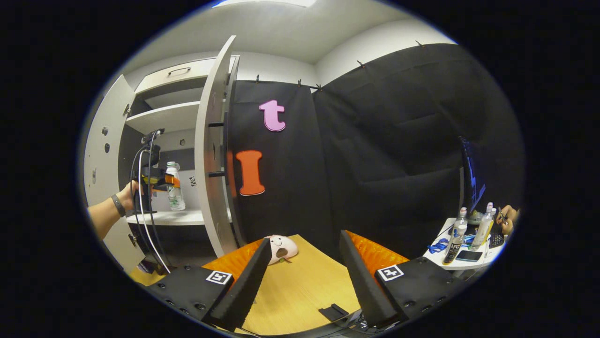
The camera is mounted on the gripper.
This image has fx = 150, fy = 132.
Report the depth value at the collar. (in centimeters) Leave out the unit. not found
